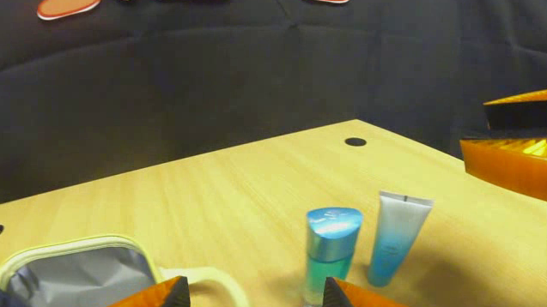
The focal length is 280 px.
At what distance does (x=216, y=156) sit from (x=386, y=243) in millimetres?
475

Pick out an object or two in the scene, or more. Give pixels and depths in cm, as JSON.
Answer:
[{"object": "translucent blue squeeze tube", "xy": [398, 238], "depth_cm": 24.2}, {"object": "light wooden desk", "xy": [223, 195], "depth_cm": 48.8}, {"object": "blue cap", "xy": [331, 255], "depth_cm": 19.3}]

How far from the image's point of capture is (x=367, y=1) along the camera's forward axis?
1.997 feet

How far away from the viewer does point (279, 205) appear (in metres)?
0.455

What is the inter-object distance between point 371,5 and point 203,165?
65.5 centimetres

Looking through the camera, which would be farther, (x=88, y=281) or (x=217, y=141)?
(x=217, y=141)

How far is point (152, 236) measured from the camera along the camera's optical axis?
382 mm

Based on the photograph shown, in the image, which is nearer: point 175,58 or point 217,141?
point 175,58

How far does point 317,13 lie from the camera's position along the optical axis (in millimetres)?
585

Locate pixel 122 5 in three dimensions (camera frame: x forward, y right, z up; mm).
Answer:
(393, -279, 326)

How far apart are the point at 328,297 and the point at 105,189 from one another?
21.48 inches

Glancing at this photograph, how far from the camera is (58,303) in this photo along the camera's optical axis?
0.210 m

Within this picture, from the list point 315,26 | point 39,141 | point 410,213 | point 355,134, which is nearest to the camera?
point 410,213

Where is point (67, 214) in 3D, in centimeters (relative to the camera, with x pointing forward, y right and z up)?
(41.2, -40.0, -13.2)

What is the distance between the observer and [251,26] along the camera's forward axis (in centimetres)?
53.8

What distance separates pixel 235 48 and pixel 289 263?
48.7 centimetres

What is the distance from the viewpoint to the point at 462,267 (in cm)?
28.6

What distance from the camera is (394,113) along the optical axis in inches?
34.27
